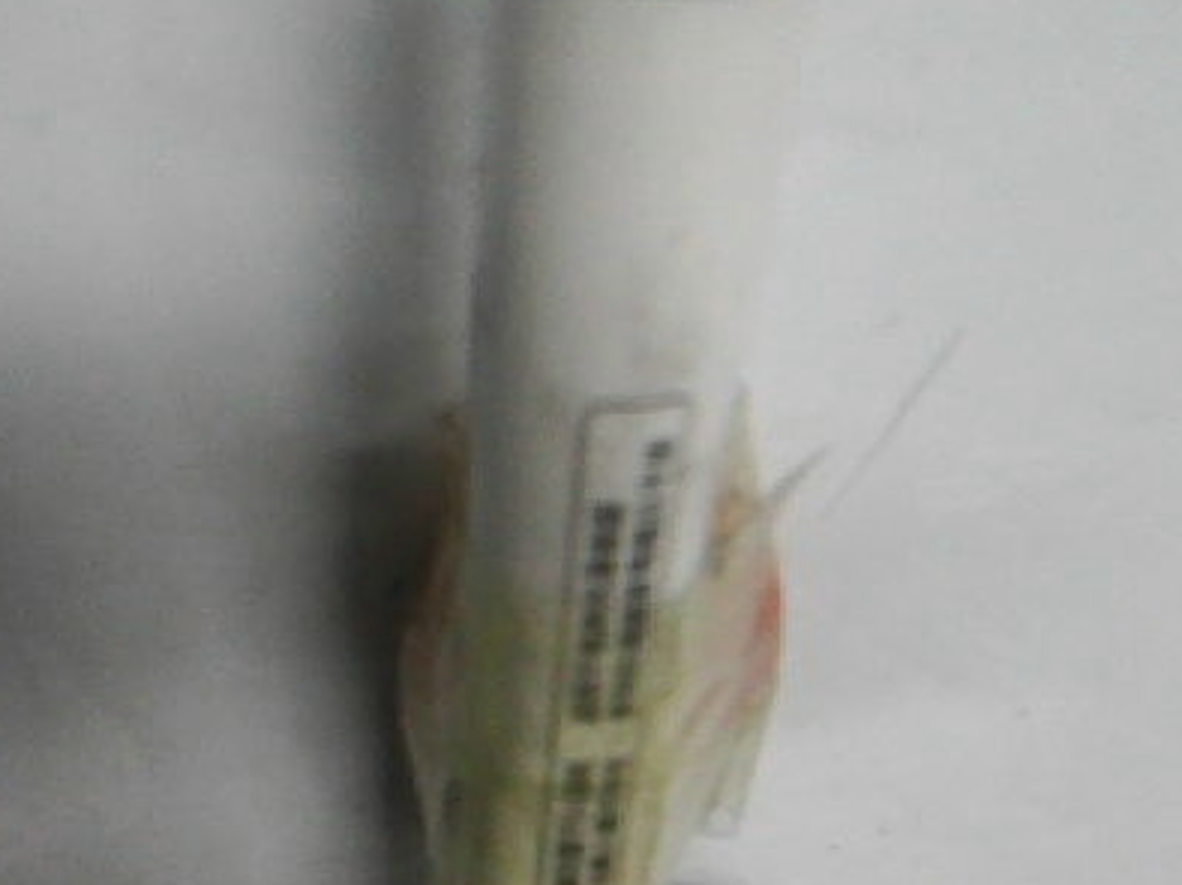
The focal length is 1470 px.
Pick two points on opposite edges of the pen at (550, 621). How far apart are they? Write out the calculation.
Real span ~ 2.8 cm
Opposite edges: (417, 615), (774, 632)
Apparent span = sqrt((774 - 417)**2 + (632 - 615)**2) = 357 px
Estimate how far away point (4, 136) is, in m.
0.087
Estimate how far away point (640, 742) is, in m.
0.098
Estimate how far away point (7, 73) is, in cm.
8.5
